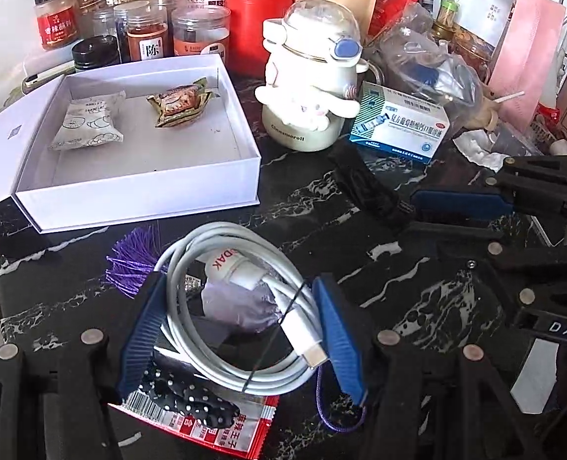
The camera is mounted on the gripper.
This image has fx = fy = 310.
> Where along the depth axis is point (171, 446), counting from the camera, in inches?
Approx. 6.5 inches
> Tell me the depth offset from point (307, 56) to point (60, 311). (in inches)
Approx. -2.0 inches
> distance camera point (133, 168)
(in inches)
Approx. 11.5 inches
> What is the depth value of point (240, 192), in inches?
Approx. 10.8 inches
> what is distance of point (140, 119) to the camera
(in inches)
Approx. 13.3 inches
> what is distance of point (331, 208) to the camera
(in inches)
Approx. 12.2 inches
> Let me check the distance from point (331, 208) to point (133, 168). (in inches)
Approx. 8.4 inches
